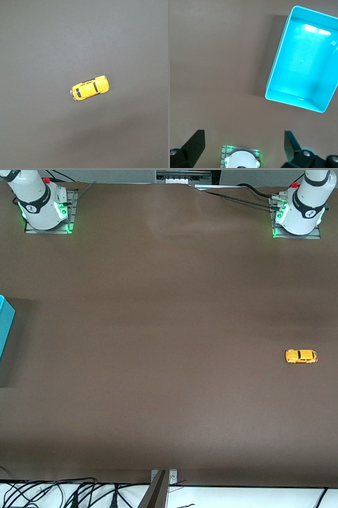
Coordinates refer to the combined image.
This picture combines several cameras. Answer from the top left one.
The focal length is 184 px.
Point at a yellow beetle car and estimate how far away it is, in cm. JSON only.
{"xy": [90, 87], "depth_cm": 50.3}
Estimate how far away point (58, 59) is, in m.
0.515
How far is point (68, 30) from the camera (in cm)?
50.2
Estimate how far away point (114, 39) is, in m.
0.510
